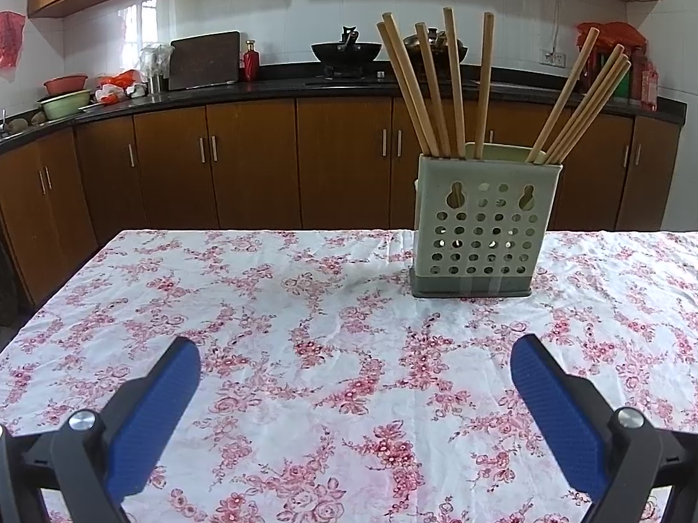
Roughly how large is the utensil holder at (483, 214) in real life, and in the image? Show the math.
Actual span ≈ 15.1 cm
Edge pixels: (480, 296), (491, 144)
Apparent span = √((491 − 480)² + (296 − 144)²) = 152 px
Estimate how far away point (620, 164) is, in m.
1.448
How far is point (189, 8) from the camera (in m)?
1.676
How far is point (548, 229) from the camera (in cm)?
160.0
